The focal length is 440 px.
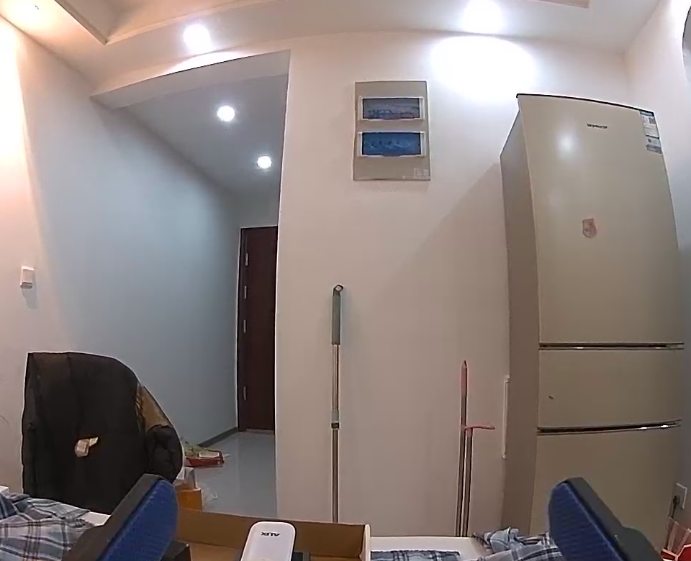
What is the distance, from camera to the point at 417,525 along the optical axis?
5.081ft

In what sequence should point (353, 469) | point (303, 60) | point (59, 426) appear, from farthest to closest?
point (303, 60), point (353, 469), point (59, 426)

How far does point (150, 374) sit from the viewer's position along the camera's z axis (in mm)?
2862

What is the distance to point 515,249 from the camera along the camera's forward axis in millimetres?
1495

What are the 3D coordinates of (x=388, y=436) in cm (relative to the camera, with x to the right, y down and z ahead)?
(16.5, 60.2, 163.0)

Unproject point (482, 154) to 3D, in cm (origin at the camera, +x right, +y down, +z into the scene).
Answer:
(57.1, -55.1, 177.1)

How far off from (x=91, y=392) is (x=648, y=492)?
1.911 m

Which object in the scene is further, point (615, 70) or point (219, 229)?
point (219, 229)

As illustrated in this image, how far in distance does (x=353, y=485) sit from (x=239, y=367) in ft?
10.044

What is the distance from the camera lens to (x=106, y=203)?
2.429m

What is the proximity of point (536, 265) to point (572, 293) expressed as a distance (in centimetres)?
13.5

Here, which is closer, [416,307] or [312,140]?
[416,307]

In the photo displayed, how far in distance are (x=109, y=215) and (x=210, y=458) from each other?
1.908 meters

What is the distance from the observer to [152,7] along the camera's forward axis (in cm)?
176.5

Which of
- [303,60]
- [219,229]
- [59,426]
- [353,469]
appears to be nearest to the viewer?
[59,426]

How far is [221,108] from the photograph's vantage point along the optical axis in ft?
8.843

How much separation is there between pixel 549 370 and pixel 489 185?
880mm

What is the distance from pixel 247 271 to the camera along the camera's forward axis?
15.141ft

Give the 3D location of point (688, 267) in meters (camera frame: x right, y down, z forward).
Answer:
(1.339, -0.110, 1.363)

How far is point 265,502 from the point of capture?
231.1 centimetres

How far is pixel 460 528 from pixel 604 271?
98.6 cm

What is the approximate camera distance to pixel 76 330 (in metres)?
2.130

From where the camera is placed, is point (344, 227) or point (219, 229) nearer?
point (344, 227)
